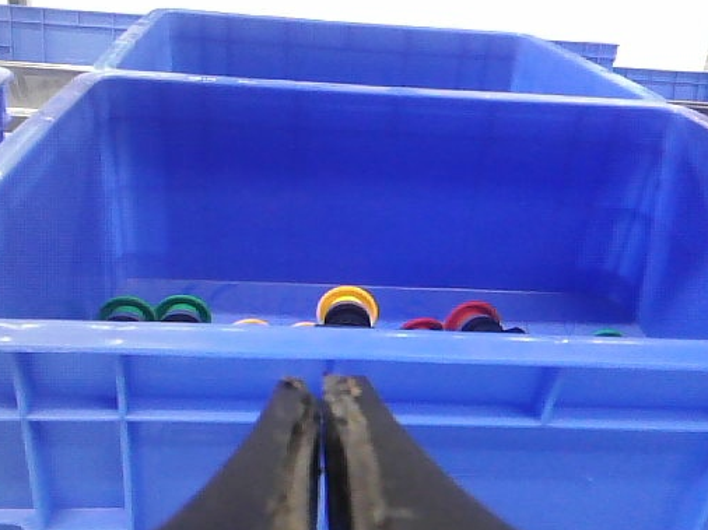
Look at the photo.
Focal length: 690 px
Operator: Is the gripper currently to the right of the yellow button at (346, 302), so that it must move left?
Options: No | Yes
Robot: No
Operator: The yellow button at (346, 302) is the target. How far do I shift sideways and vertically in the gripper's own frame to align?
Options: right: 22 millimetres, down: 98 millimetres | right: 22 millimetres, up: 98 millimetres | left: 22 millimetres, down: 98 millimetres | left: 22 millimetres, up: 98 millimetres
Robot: right: 22 millimetres, down: 98 millimetres
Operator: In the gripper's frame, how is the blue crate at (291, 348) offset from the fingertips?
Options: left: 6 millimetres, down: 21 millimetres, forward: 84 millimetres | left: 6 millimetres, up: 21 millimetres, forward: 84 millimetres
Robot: left: 6 millimetres, down: 21 millimetres, forward: 84 millimetres
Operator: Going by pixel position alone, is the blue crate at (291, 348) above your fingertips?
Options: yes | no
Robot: yes
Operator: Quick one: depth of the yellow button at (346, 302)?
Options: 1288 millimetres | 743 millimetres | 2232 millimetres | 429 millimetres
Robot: 429 millimetres
